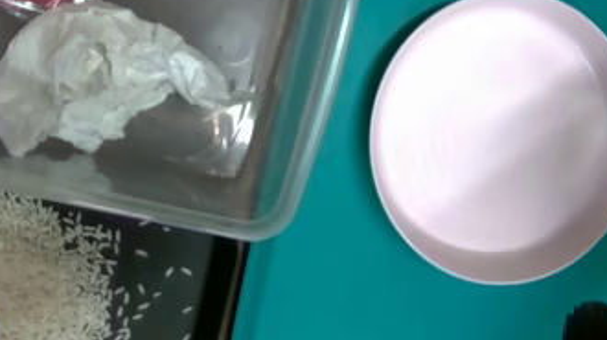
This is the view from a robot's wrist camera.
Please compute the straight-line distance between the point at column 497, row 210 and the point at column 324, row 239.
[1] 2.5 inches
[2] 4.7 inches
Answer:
2
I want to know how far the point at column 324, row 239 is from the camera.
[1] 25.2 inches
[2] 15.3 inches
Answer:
2
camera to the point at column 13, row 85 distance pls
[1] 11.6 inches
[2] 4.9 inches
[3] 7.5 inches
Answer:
1
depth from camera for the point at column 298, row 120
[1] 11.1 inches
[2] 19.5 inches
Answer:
1
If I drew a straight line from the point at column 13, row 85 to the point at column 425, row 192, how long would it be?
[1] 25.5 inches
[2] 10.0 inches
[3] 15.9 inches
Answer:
2
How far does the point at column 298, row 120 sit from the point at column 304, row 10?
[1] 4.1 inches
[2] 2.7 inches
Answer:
1
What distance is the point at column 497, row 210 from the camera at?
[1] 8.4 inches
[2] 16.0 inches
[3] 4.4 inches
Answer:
2
